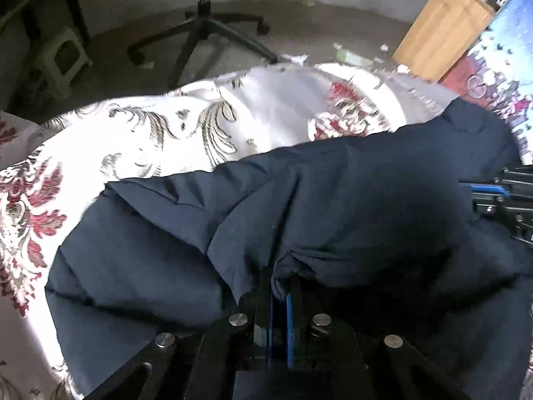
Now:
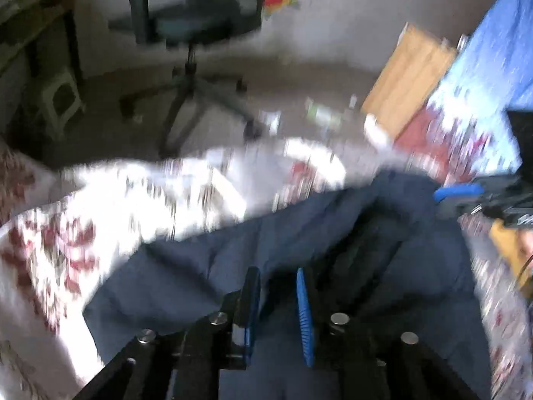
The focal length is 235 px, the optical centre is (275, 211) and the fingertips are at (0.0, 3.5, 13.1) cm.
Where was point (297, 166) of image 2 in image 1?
[337, 85]
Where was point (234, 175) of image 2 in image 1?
[251, 93]
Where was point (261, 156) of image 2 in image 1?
[288, 72]
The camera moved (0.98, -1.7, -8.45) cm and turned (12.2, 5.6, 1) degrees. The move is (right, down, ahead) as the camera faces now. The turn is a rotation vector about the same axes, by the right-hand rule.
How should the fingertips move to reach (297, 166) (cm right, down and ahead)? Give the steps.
In image 1: (337, 85)
Lens distortion: too large to triangulate
Depth by eye ≈ 28.8 cm
Right of the camera ≈ 2.7 cm
Down from the camera ≈ -5.7 cm
Offset = (right, down, depth) - fingertips = (2.7, -5.7, 28.8) - (0.0, 3.5, 13.1) = (2.7, -9.2, 15.7) cm
Would closing now pinch that exact spot? no
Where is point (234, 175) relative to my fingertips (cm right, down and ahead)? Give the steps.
In image 1: (251, 93)
Lens distortion: too large to triangulate
Depth by eye ≈ 25.6 cm
Right of the camera = (x - centre x) · depth / focal length = (234 - 275) · 25.6 / 235 = -4.5 cm
Down from the camera = (y - centre y) · depth / focal length = (175 - 211) · 25.6 / 235 = -3.9 cm
Offset = (right, down, depth) - fingertips = (-4.5, -3.9, 25.6) - (0.0, 3.5, 13.1) = (-4.5, -7.4, 12.5) cm
Would closing now pinch that exact spot? no
